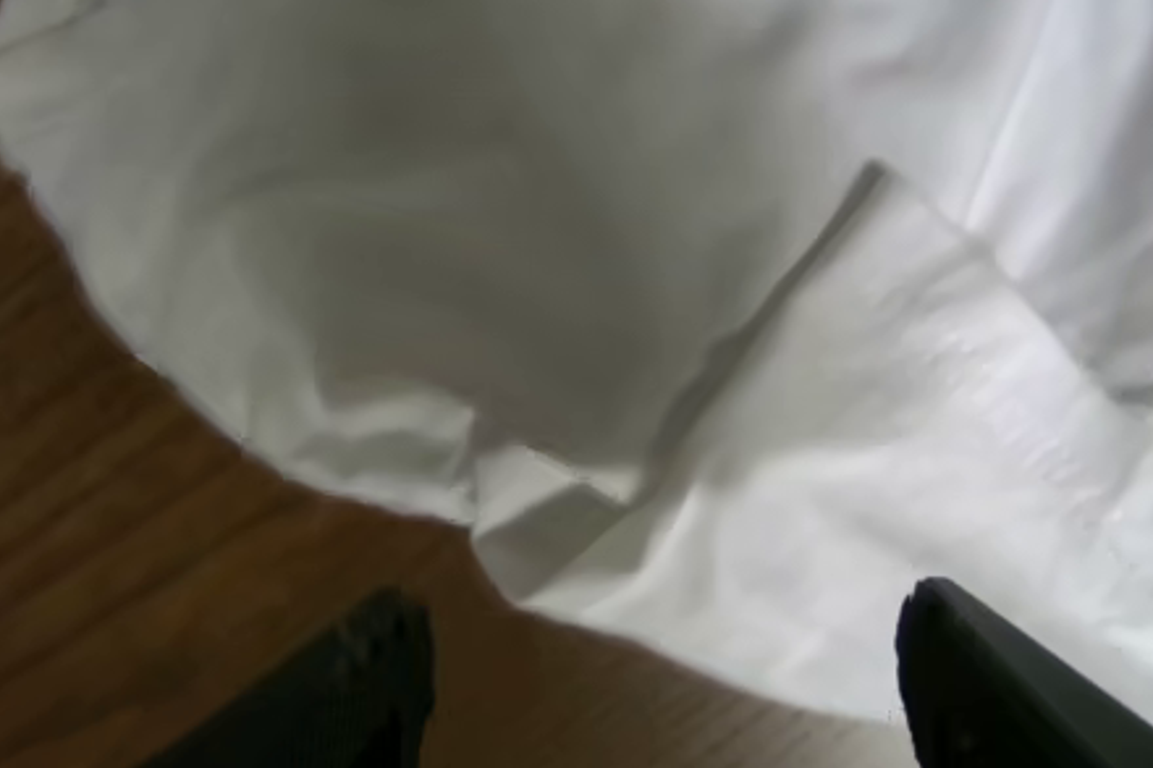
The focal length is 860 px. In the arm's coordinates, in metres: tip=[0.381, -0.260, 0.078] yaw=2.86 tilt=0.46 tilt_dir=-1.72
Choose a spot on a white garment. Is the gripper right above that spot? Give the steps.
White garment: at (465, 108)
Spot straight below the gripper: (687, 484)
Gap right in the picture ≈ -0.048 m
Gap up in the picture ≈ 0.079 m
Picture right, in the arm's axes = (cos(yaw), sin(yaw)) = (cos(2.86), sin(2.86)) = (-0.961, 0.278)
Picture up, in the arm's axes = (-sin(yaw), cos(yaw)) = (-0.278, -0.961)
Move = gap right * picture right + gap up * picture up = -0.048 * (-0.961, 0.278) + 0.079 * (-0.278, -0.961) = (0.024, -0.089) m
Target = tip + move = (0.381, -0.260) + (0.024, -0.089) = (0.405, -0.349) m
Distance to move = sqrt(0.024^2 + (-0.089)^2) = 0.092 m
Lined up (within 0.02 m)? 0.092 >= 0.02, so no
